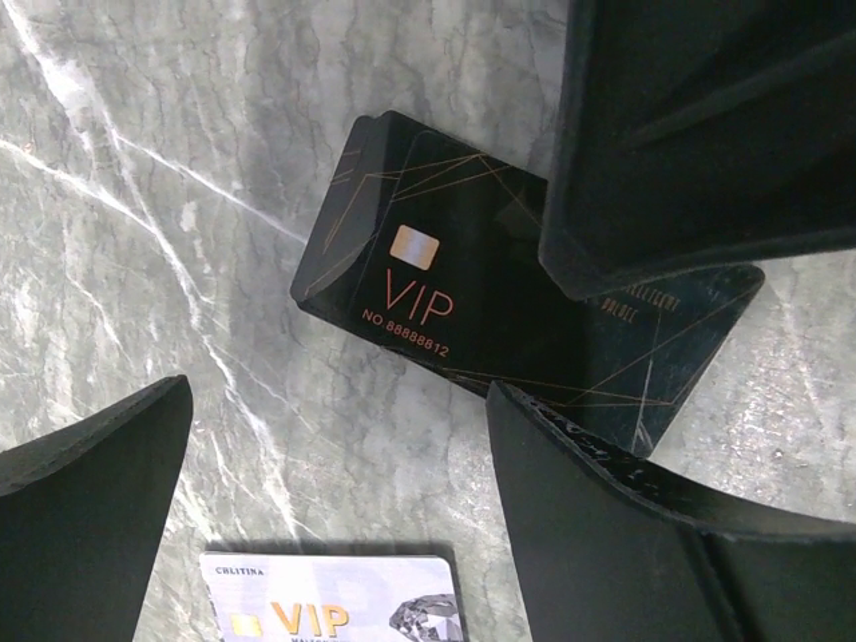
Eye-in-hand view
Input: Suppose the silvery-white card @ <289, 598> is moved to where the black card @ <423, 274> now sits. Which way does it go in the image, left or right?
Output: right
Input: To bring the black card @ <423, 274> toward the silvery-white card @ <289, 598>, should the gripper drag it rightward in the image?
Output: no
